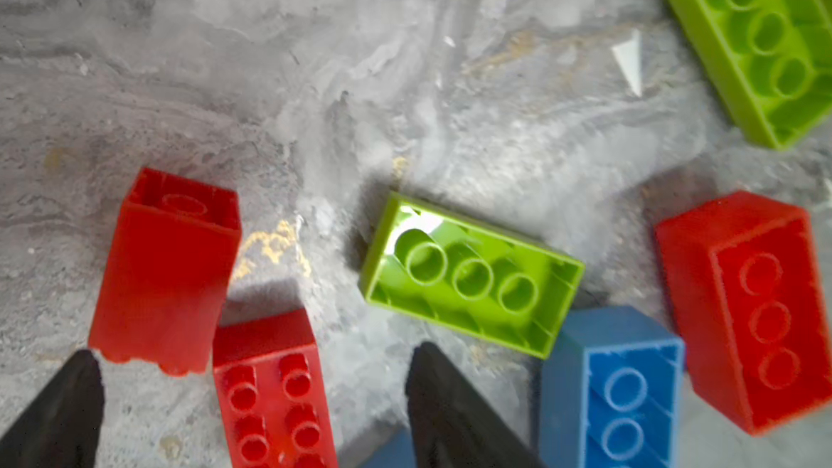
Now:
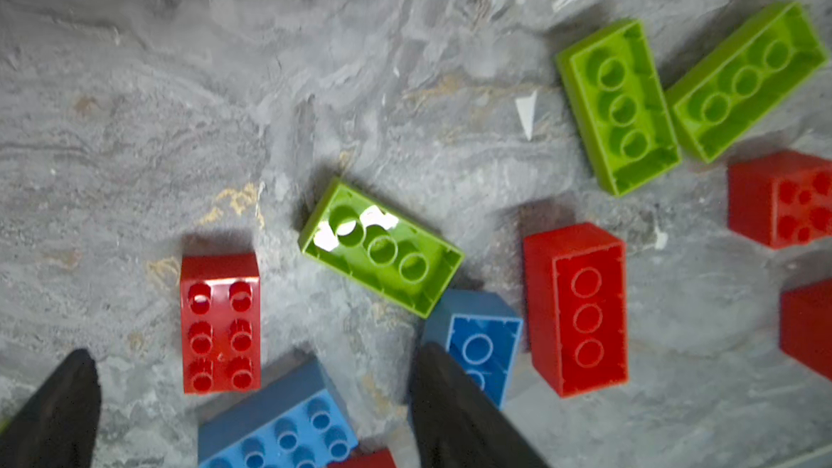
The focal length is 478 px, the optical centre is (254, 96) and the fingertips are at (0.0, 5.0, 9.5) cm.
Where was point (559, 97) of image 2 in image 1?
[670, 33]
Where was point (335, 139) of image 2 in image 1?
[383, 142]
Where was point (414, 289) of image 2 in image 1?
[523, 321]
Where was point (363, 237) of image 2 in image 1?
[443, 266]
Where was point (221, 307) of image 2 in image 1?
[272, 392]
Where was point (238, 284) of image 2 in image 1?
[289, 358]
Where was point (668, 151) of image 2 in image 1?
out of view
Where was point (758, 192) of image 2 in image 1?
out of view
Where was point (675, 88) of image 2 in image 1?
out of view
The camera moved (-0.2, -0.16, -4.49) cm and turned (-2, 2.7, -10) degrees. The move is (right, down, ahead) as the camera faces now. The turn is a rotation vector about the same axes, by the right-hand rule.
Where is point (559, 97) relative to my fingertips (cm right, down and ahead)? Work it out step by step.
Match in image 1: (670, 33)
Lens distortion: small
With the camera's turn undone = (670, 33) rotated by (2, -2.7, 10) degrees = (639, 88)
Parallax in x = 639 - 559 = 80 px
Pixels from centre = 639 - 254 = 385 px
Depth = (focal length * move right - pixels from centre * move ahead) / parallax = (478 * (-0.2) - 385 * (-4.49)) / 80 = (-95.6 - (-1728.65)) / 80 = 1633.05 / 80 = 20.4 cm
Right of the camera = (x - centre x) * depth / focal length = (559 - 254) * 20.4 / 478 = 13.0 cm
Down from the camera = (y - centre y) * depth / focal length = (97 - 96) * 20.4 / 478 = 0.0 cm
From the fingertips = (right, down, depth) - fingertips = (13.0, 0.0, 20.4) - (0.0, 5.0, 9.5) = (13.0, -5.0, 10.9) cm
Would the fingertips close on that exact spot? no
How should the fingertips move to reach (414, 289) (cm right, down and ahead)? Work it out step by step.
Match in image 1: (523, 321)
Lens distortion: small
With the camera's turn undone = (523, 321) rotated by (2, -2.7, 10) degrees = (450, 336)
Parallax in y = 336 - 289 = 47 px
Pixels from centre = 336 - 96 = 240 px
Depth = (focal length * move down - pixels from centre * move ahead) / parallax = (478 * (-0.16) - 240 * (-4.49)) / 47 = (-76.48 - (-1077.6)) / 47 = 1001.12 / 47 = 21.3 cm
Right of the camera: about 7.2 cm
Down from the camera: about 8.1 cm
From the fingertips = (right, down, depth) - fingertips = (7.2, 8.1, 21.3) - (0.0, 5.0, 9.5) = (7.2, 3.1, 11.8) cm
Would the fingertips close on that exact spot? no
